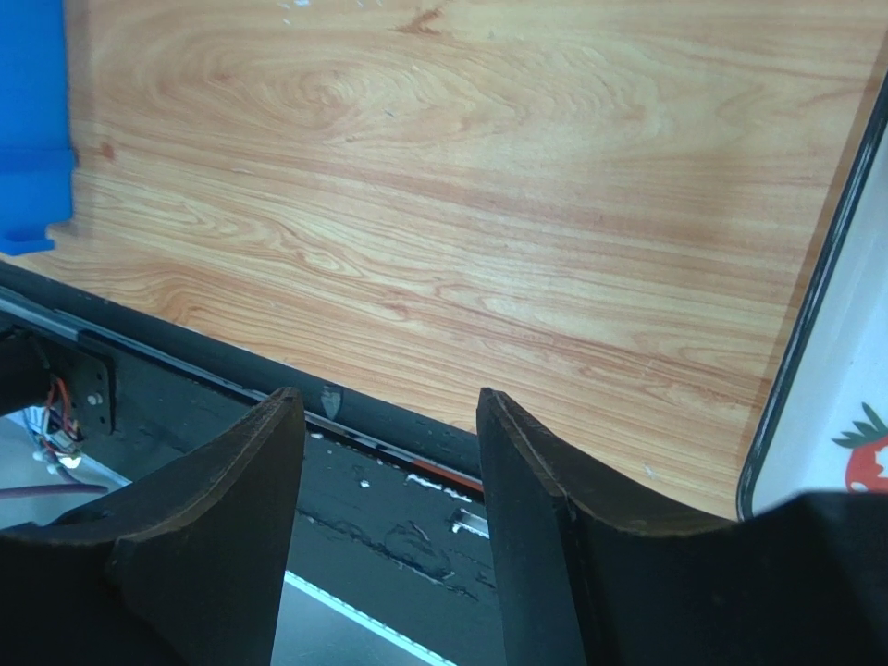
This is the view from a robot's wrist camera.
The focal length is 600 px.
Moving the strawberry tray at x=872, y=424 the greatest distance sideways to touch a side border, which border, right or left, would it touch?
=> left
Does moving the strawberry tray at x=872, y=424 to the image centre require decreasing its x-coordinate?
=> yes
